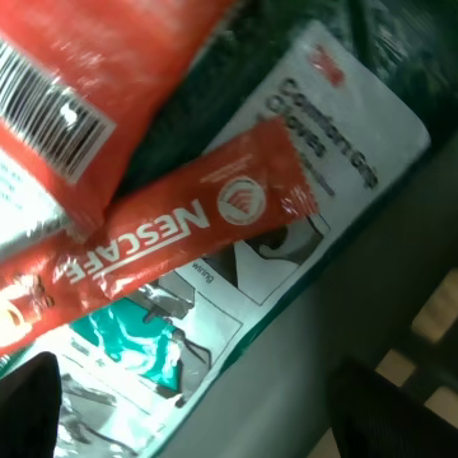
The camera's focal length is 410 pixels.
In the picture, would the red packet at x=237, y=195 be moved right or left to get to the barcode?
Left
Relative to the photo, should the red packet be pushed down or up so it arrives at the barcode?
Up
